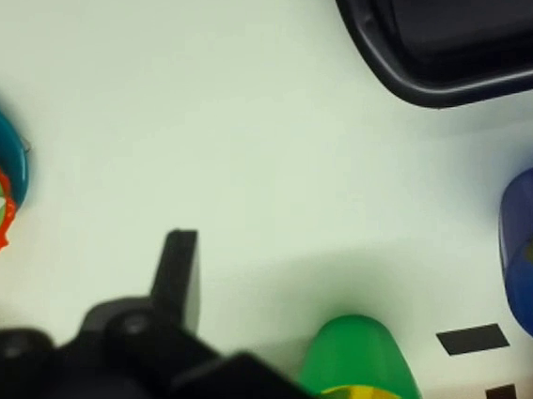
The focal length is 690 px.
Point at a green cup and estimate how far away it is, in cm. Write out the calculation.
Location: (354, 354)
Opposite edges: (299, 374), (403, 357)
Span in pixels = √((403 − 299)² + (374 − 357)²) = 105 px
True span ≈ 6.0 cm
Depth = focal length × true span ÷ span in pixels = 690 × 6.0 ÷ 105 = 39.4 cm
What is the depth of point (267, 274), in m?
0.419
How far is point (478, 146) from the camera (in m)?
0.372
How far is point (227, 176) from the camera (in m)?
0.398
